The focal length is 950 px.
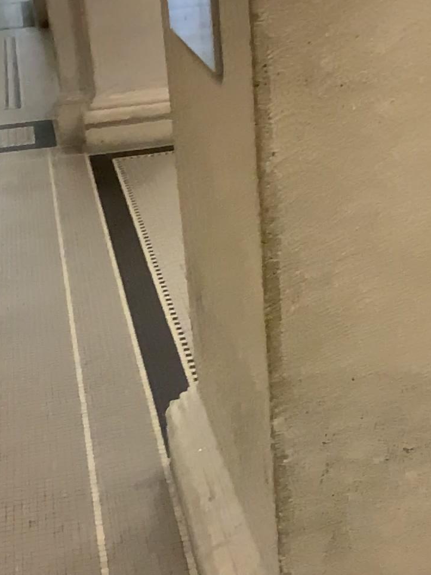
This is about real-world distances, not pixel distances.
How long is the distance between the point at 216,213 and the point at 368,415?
453mm

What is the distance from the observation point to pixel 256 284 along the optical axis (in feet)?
4.51

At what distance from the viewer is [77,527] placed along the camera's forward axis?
7.74 feet

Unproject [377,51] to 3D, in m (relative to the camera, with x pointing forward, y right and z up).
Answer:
(1.26, 0.21, 0.31)

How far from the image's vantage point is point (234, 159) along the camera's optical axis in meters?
1.49

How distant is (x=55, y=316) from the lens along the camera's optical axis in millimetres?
3442

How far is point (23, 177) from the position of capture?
492 centimetres

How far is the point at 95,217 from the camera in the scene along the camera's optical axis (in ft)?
14.2

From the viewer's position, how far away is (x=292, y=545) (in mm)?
1614

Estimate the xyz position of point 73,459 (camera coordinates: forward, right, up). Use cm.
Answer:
(262, -40, -48)

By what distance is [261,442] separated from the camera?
59.4 inches

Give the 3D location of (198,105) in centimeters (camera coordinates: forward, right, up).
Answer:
(161, -3, 30)

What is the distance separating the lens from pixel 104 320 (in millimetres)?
3365

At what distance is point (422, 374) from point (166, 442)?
1253 millimetres
